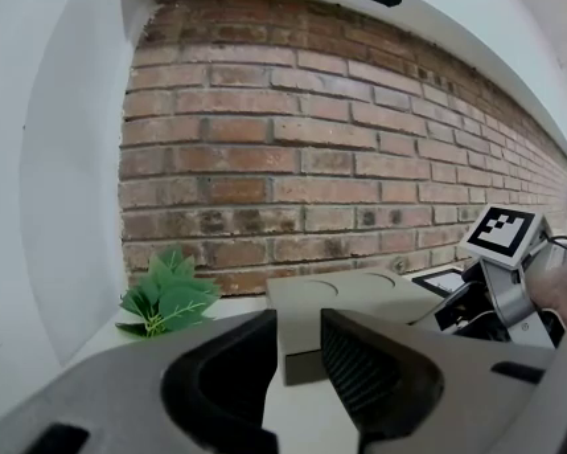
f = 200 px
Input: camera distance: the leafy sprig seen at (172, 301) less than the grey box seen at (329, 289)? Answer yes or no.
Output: Yes.
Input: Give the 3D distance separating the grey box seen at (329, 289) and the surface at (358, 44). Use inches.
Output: About 22 inches.
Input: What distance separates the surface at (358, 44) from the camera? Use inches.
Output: About 14 inches.
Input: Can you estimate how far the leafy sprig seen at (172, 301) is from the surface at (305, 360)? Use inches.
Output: About 7 inches.
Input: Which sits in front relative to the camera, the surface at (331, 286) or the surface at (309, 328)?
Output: The surface at (309, 328).
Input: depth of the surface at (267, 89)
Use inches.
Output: About 14 inches.
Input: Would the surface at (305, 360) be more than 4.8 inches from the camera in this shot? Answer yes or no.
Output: Yes.
